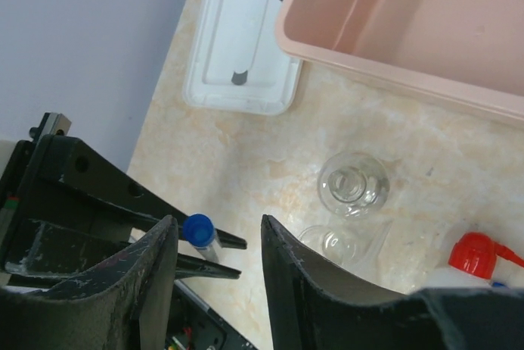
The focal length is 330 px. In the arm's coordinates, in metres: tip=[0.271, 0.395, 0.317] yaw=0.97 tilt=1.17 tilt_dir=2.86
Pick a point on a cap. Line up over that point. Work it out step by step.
Cap: at (197, 228)
Going straight down, the gripper lands at: (374, 234)
Gap right in the image ≈ 0.001 m
Gap up in the image ≈ -0.004 m
Image right, in the arm's axes = (cos(yaw), sin(yaw)) = (cos(0.97), sin(0.97)) = (0.565, 0.825)
Image up, in the arm's axes = (-sin(yaw), cos(yaw)) = (-0.825, 0.565)
Move = gap right * image right + gap up * image up = 0.001 * (0.565, 0.825) + (-0.004) * (-0.825, 0.565) = (0.004, -0.001) m
Target = tip + move = (0.271, 0.395) + (0.004, -0.001) = (0.275, 0.394) m
Length of the move = sqrt(0.004^2 + (-0.001)^2) = 0.004 m
Lined up to begin with (within 0.02 m)? 0.004 < 0.02, so yes
